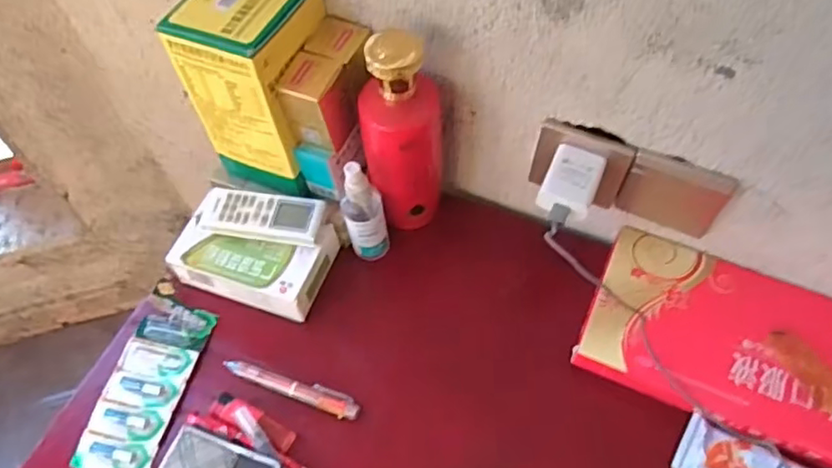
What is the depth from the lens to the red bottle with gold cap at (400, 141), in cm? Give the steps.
Edges: (402, 29), (401, 229)
Actual size across the view: about 18.8 cm
Size in the image = sqrt((402 - 401)^2 + (229 - 29)^2) = 200 px
Focal length: about 610 px
Depth = focal length * actual size / size in the image = 610 * 18.8 / 200 = 57.3 cm
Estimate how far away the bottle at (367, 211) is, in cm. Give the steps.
Edges: (349, 161), (374, 260)
Actual size across the view: about 10.0 cm
Size in the image = sqrt((374 - 349)^2 + (260 - 161)^2) = 102 px
Depth = focal length * actual size / size in the image = 610 * 10.0 / 102 = 59.8 cm
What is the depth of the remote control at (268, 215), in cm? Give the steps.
Edges: (199, 204), (323, 223)
Actual size across the view: about 12.6 cm
Size in the image = sqrt((323 - 199)^2 + (223 - 204)^2) = 125 px
Depth = focal length * actual size / size in the image = 610 * 12.6 / 125 = 61.5 cm
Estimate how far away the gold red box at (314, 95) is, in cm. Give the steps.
Edges: (328, 57), (302, 143)
Actual size across the view: about 8.3 cm
Size in the image = sqrt((328 - 302)^2 + (143 - 57)^2) = 90 px
Depth = focal length * actual size / size in the image = 610 * 8.3 / 90 = 56.3 cm
